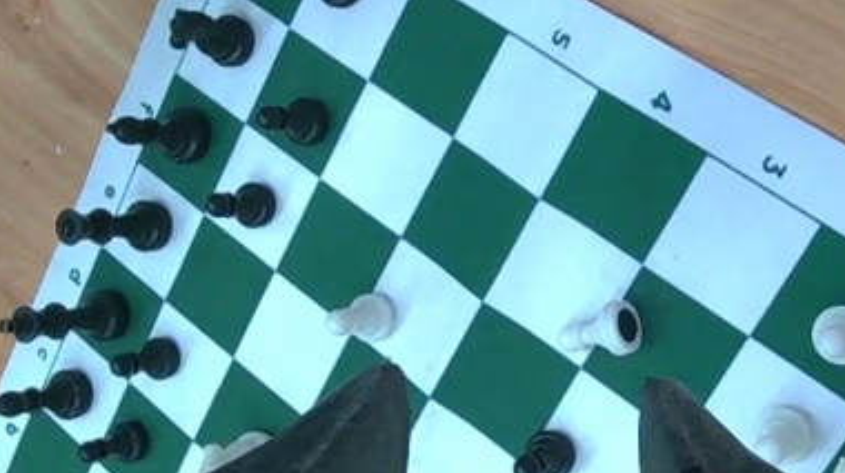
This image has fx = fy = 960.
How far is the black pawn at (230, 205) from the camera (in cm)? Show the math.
Actual span ≈ 2.4 cm
Edge pixels: (203, 205), (274, 205)
Apparent span = 274 − 203 = 71 px
Depth = focal length × actual span / apparent span = 960 × 2.4 / 71 = 32.5 cm
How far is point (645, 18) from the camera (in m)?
0.276
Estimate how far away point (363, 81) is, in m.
0.313
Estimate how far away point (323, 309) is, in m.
0.325
